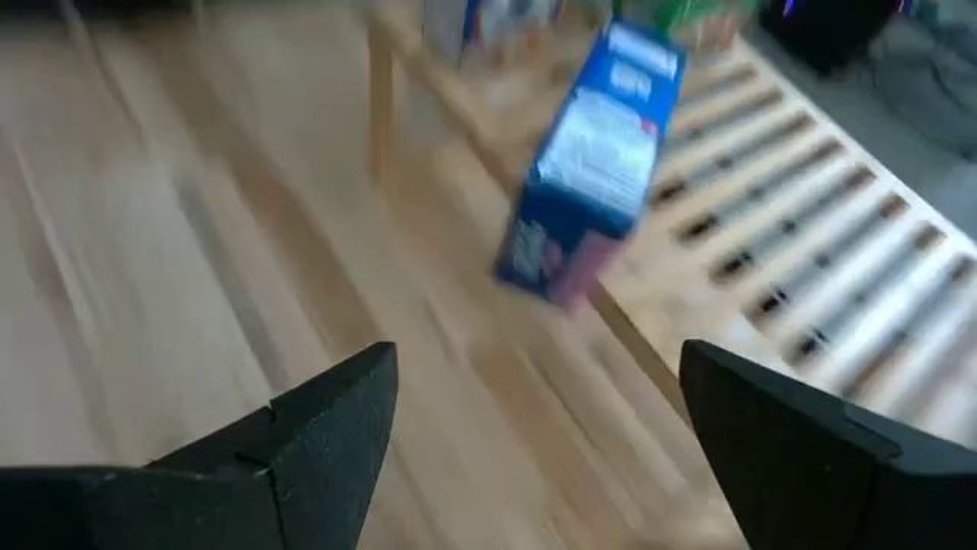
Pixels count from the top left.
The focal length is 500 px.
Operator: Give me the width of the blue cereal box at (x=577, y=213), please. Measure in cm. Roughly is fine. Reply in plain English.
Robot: 4 cm, roughly.
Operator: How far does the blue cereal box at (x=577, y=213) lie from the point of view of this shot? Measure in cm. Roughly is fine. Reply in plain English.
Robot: The camera is 17 cm from the blue cereal box at (x=577, y=213).
